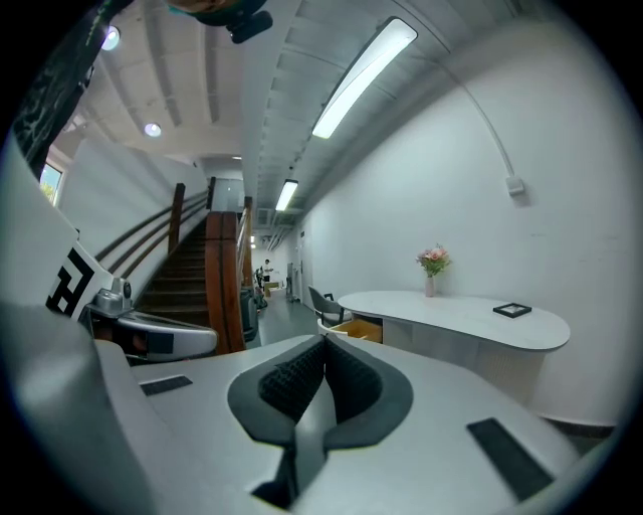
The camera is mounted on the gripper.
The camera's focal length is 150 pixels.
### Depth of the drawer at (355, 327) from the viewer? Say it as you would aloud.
Ninety-seven centimetres

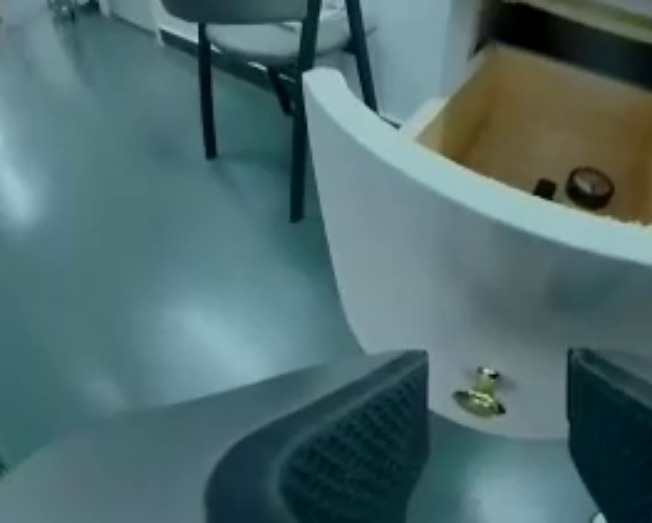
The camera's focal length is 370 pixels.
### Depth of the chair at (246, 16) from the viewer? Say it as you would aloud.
Seventy centimetres

